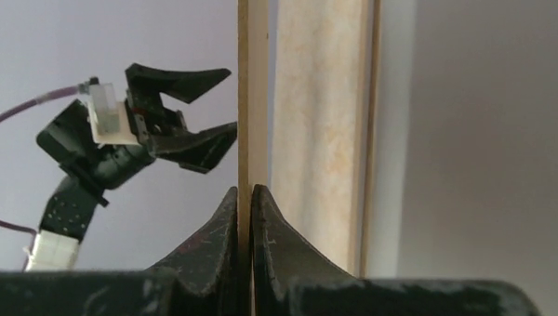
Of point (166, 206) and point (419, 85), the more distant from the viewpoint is point (166, 206).
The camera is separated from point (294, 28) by 72.7 cm.
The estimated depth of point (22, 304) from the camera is 3.1 cm.
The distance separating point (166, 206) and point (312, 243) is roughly 40.9 cm.
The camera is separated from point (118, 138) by 42.3 cm.
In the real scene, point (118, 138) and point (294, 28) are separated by 42.4 cm, point to point.
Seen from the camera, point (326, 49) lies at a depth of 57.2 cm.
